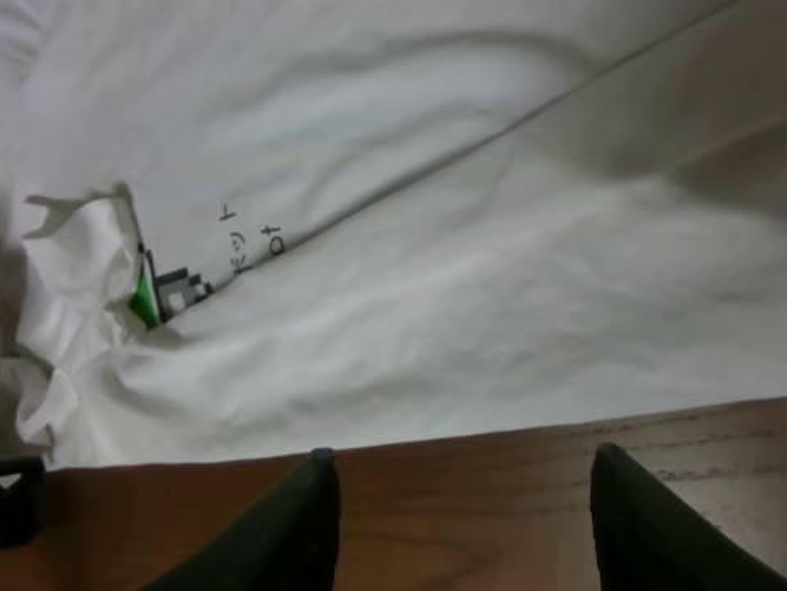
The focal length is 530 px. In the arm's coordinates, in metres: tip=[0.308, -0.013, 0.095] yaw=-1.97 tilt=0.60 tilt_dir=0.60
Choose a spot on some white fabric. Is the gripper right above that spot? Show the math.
White fabric: pixel (623, 206)
Where the gripper would land: (614, 362)
Offset right in the picture ≈ 0.001 m
Offset up in the picture ≈ 0.054 m
Picture right, in the arm's axes = (cos(yaw), sin(yaw)) = (cos(-1.97), sin(-1.97)) = (-0.389, -0.921)
Picture up, in the arm's axes = (-sin(yaw), cos(yaw)) = (0.921, -0.389)
Move = offset right × picture right + offset up × picture up = 0.001 × (-0.389, -0.921) + 0.054 × (0.921, -0.389) = (0.049, -0.022) m
Target = tip + move = (0.308, -0.013) + (0.049, -0.022) = (0.357, -0.035) m
Length of the move = √(0.049² + (-0.022)²) = 0.054 m
Lined up (within 0.02 m)? 0.054 ≥ 0.02, so no
